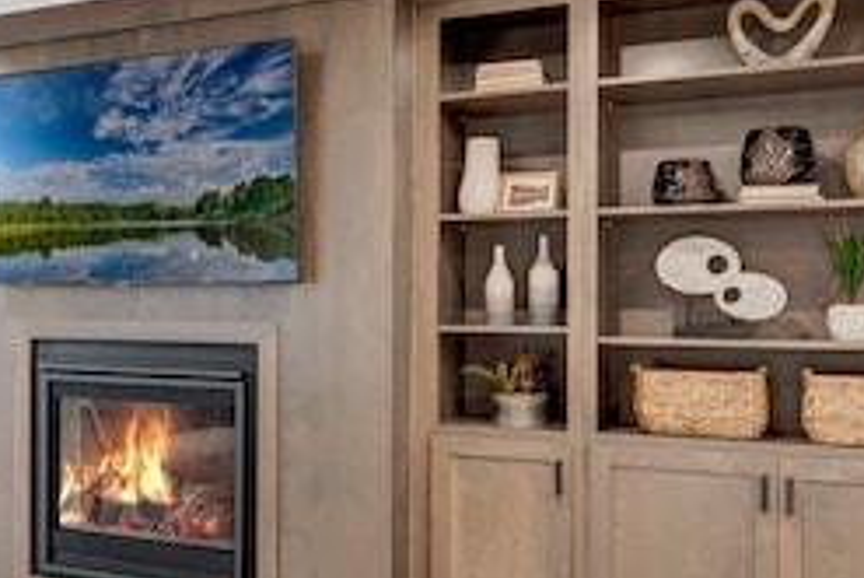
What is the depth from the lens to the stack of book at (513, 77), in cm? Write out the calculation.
Opposite edges: (472, 79), (545, 72)
Physical size across the line of sight ≈ 24.5 cm
Apparent size = √((545 − 472)² + (79 − 72)²) = 73 px
Focal length ≈ 1080 px
Distance from the camera = focal length × physical size / apparent size = 1080 × 24.5 / 73 = 362.5 cm
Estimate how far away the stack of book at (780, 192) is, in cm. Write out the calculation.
Opposite edges: (737, 193), (821, 192)
Physical size across the line of sight ≈ 25.6 cm
Apparent size = √((821 − 737)² + (193 − 192)²) = 84 px
Distance from the camera = focal length × physical size / apparent size = 1080 × 25.6 / 84 = 329.1 cm
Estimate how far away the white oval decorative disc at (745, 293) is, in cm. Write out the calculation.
Opposite edges: (711, 296), (788, 296)
Physical size across the line of sight ≈ 24.5 cm
Apparent size = 788 − 711 = 77 px
Distance from the camera = focal length × physical size / apparent size = 1080 × 24.5 / 77 = 343.6 cm
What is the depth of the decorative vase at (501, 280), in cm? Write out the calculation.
Opposite edges: (499, 244), (499, 326)
Physical size across the line of sight ≈ 28.3 cm
Apparent size = 326 − 244 = 82 px
Distance from the camera = focal length × physical size / apparent size = 1080 × 28.3 / 82 = 372.7 cm
